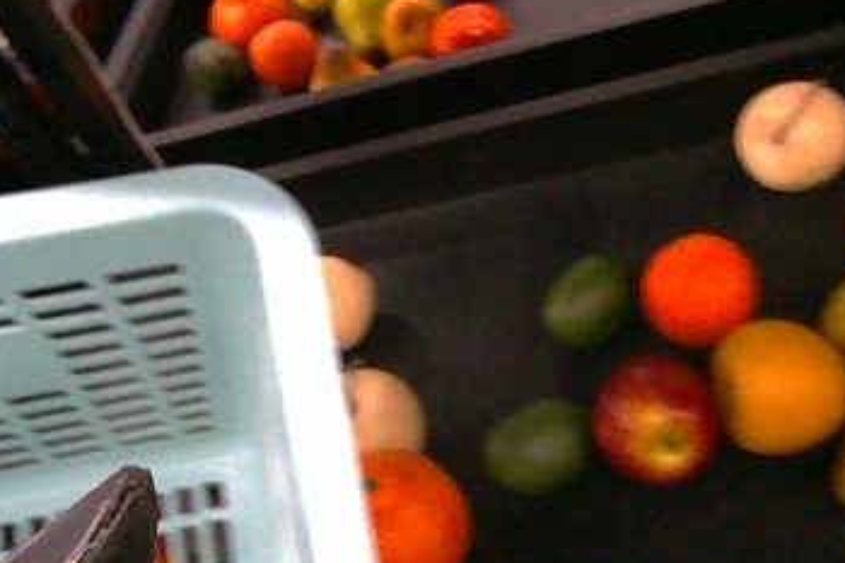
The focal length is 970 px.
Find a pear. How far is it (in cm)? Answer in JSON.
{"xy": [341, 66], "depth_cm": 103.4}
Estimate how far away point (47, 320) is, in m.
0.35
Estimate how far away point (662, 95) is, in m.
0.84
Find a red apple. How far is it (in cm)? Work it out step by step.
Location: (653, 421)
Edge pixels: (655, 356), (655, 484)
Size in the image = 484 − 356 = 128 px
True size ≈ 8.3 cm
Distance from the camera = focal length × true size ÷ size in the image = 970 × 8.3 ÷ 128 = 62.9 cm
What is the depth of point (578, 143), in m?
0.87
